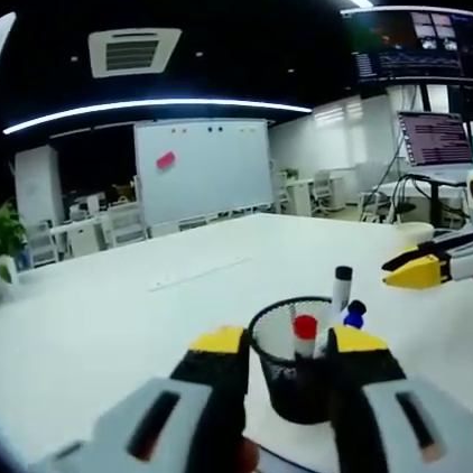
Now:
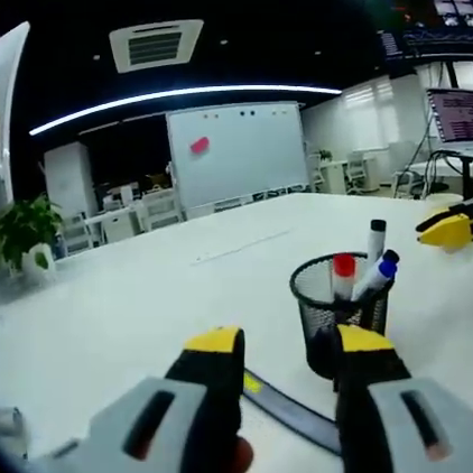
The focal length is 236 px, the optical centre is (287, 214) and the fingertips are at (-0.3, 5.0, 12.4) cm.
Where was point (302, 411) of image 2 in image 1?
[271, 457]
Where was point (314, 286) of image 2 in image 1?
[274, 339]
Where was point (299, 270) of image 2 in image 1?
[259, 316]
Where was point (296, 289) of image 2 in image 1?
[254, 341]
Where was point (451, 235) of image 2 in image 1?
[419, 277]
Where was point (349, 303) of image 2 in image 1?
[311, 360]
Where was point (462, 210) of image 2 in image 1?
[431, 249]
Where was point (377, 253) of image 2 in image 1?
[342, 303]
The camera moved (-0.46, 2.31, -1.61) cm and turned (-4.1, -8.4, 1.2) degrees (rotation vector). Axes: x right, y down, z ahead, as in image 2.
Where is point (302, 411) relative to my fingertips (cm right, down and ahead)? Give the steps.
Match in image 1: (271, 457)
Lens distortion: too large to triangulate
Estimated depth ≈ 13.7 cm
Right of the camera ≈ 1.2 cm
Down from the camera ≈ 15.5 cm
From the fingertips = (right, down, depth) - fingertips = (1.2, 15.5, 13.7) - (-0.3, 5.0, 12.4) = (1.5, 10.5, 1.3) cm
Between the fingers? no
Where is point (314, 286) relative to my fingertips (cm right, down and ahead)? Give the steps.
Match in image 1: (274, 339)
Lens distortion: too large to triangulate
Estimated depth ≈ 21.9 cm
Right of the camera ≈ 2.6 cm
Down from the camera ≈ 6.9 cm
From the fingertips = (right, down, depth) - fingertips = (2.6, 6.9, 21.9) - (-0.3, 5.0, 12.4) = (2.9, 1.9, 9.5) cm
Between the fingers? no
